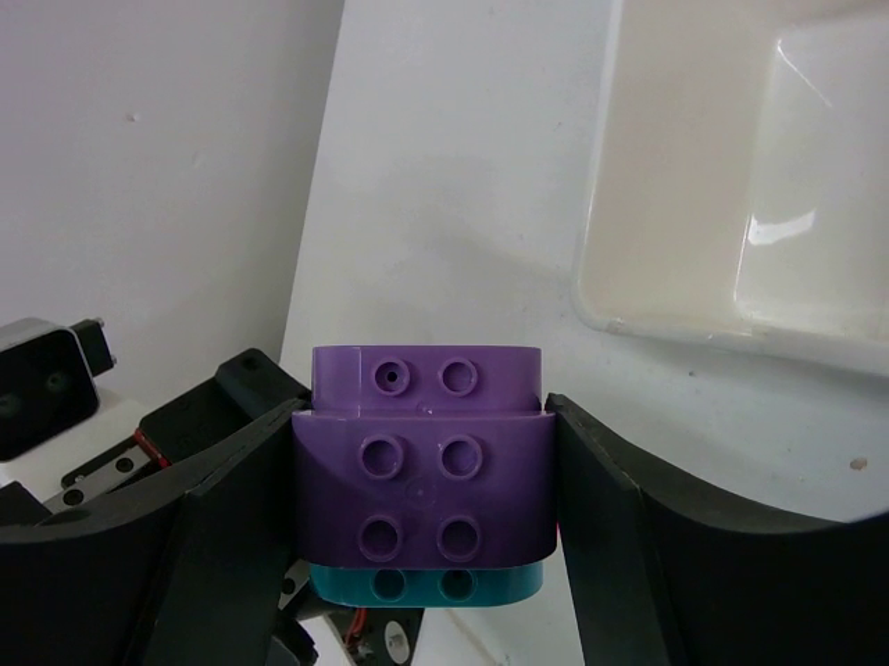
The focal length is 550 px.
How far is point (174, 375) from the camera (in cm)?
64.7
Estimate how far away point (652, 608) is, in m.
0.07
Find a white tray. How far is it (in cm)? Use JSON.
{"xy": [736, 235], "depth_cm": 23.1}
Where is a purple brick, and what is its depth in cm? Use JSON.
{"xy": [403, 491], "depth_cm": 11.2}
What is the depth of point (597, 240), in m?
0.19
